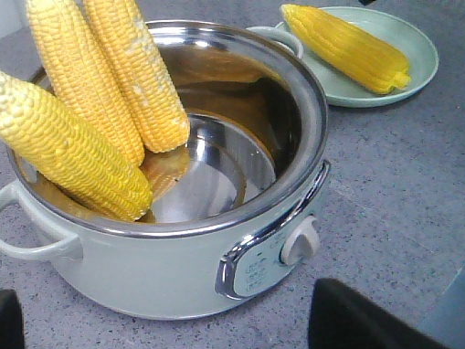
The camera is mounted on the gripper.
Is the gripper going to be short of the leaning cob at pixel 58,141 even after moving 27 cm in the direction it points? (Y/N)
N
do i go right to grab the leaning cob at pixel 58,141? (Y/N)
N
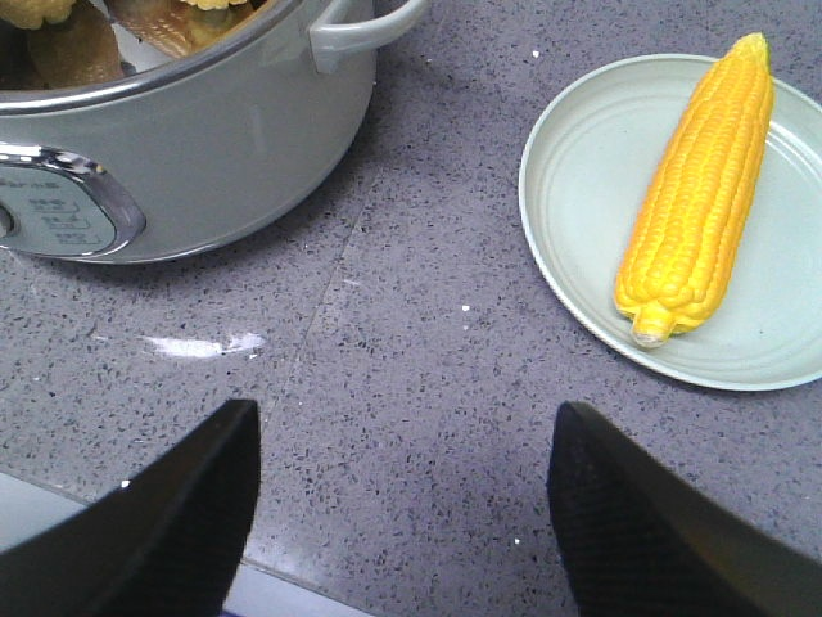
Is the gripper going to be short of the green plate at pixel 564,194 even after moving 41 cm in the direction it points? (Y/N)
N
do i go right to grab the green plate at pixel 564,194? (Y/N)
Y
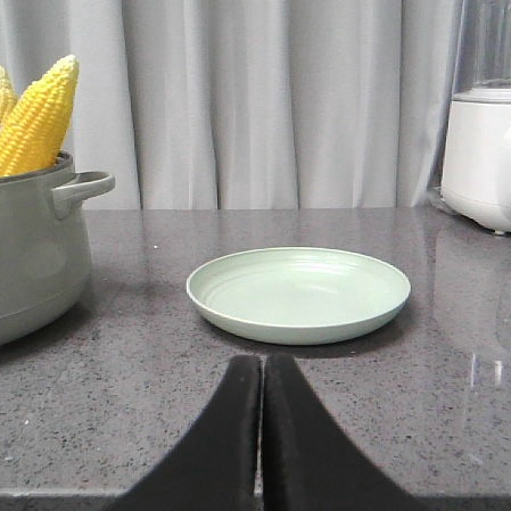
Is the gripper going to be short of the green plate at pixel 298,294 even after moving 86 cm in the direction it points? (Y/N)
N
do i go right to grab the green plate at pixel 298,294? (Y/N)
Y
